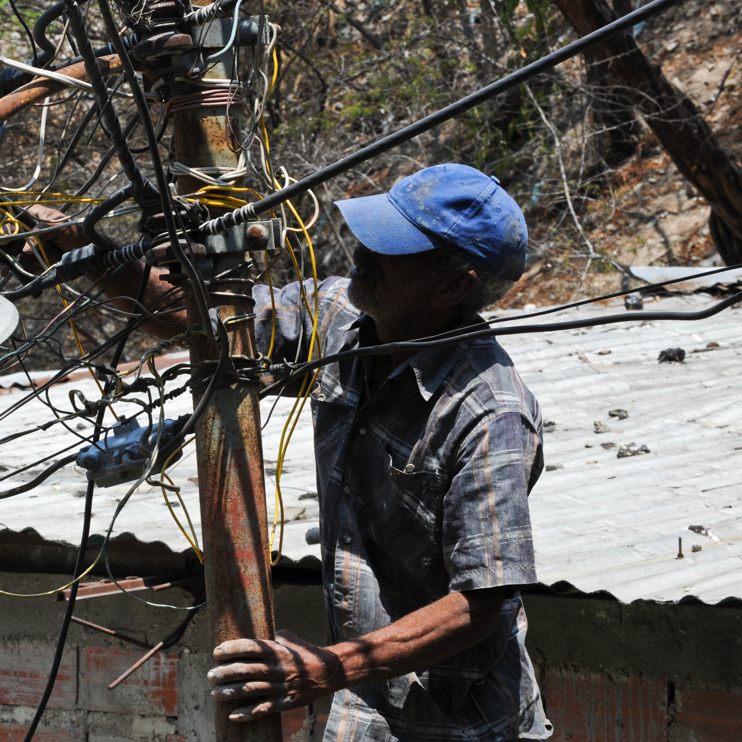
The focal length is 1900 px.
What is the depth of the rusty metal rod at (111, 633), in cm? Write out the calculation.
Edge pixels: (71, 618), (152, 647)
Real size ~ 28.9 cm
Size in the image = sqrt((152 - 71)**2 + (647 - 618)**2) = 86 px
Distance = focal length * real size / size in the image = 1900 * 28.9 / 86 = 638.5 cm
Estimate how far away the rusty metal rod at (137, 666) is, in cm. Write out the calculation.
Edge pixels: (108, 689), (164, 641)
Real size ~ 22.3 cm
Size in the image = sqrt((164 - 108)**2 + (689 - 641)**2) = 74 px
Distance = focal length * real size / size in the image = 1900 * 22.3 / 74 = 572.6 cm
